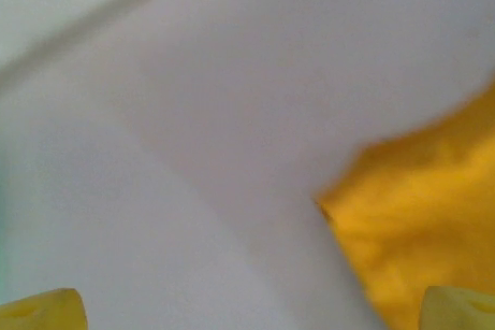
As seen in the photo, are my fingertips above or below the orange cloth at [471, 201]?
Below
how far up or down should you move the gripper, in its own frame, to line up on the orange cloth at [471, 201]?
4.0 inches down
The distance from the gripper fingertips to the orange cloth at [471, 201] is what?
About 11.3 inches
